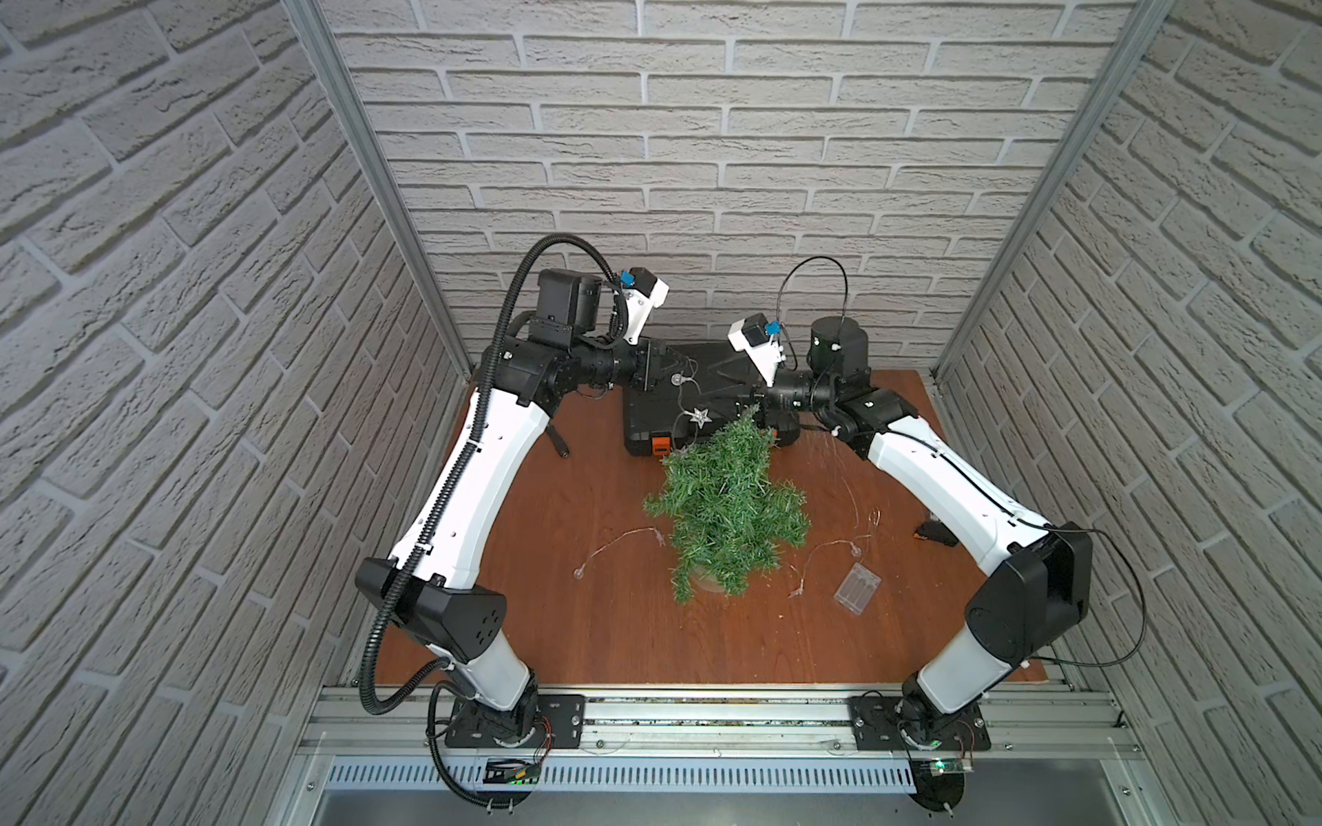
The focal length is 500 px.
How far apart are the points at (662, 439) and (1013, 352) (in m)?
0.731
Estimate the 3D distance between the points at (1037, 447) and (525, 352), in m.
0.942
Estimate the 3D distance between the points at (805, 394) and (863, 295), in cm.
57.2
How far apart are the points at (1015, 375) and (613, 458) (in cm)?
83.5
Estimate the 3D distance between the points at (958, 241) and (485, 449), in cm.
99.9
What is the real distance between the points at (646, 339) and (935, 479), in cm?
35.5
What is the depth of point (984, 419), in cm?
111.5
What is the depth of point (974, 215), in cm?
96.1
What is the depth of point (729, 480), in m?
0.658
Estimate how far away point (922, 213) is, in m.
0.961
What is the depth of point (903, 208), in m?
0.954
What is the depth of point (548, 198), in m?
0.936
